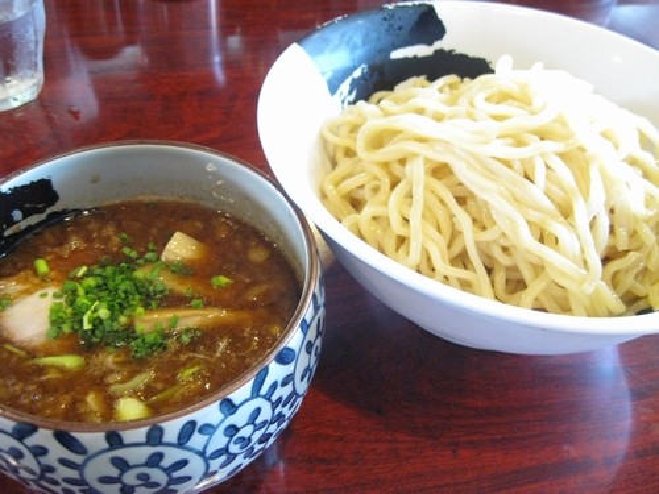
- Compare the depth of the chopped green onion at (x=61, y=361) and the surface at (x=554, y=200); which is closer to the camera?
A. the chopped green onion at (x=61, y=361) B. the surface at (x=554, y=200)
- A
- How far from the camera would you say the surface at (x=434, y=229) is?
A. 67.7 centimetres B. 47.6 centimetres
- B
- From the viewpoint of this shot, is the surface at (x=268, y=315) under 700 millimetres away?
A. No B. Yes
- B
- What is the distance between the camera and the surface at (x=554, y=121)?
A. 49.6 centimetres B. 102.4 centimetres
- A
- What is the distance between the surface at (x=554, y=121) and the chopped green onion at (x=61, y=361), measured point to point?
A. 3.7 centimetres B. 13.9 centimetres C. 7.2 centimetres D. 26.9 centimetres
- D
